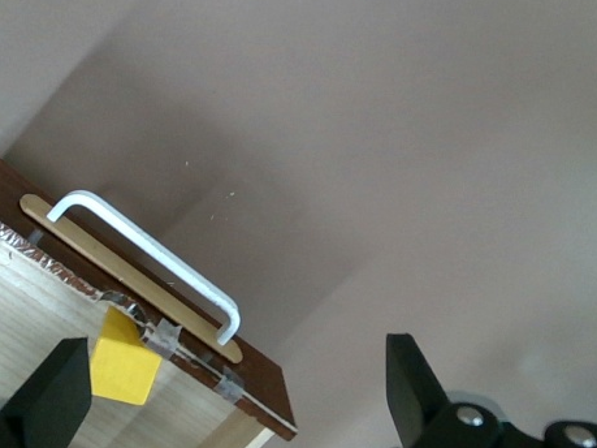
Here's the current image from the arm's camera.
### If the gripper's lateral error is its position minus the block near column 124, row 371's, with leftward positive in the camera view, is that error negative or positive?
Negative.

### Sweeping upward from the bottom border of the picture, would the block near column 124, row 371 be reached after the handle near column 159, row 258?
No.

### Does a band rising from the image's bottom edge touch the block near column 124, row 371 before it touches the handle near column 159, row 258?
Yes.

